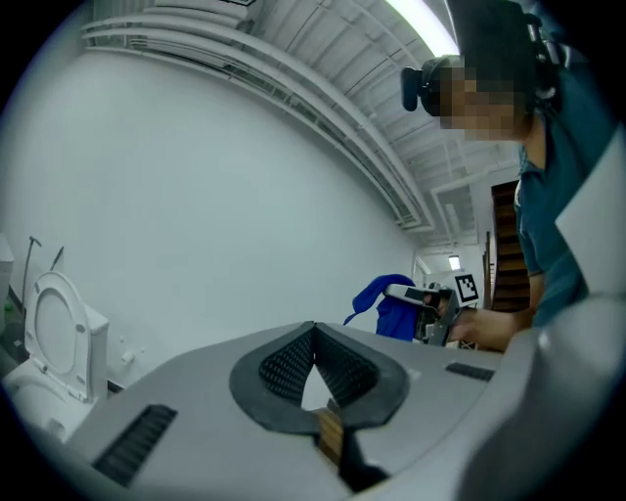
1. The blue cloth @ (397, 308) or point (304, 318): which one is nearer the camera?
the blue cloth @ (397, 308)
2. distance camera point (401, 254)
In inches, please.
82.0 in
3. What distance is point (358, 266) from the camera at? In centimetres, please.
147.5 cm
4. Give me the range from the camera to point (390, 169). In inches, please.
54.7 in
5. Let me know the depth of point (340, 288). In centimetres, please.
130.9 cm
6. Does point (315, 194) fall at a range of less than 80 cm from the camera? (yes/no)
no
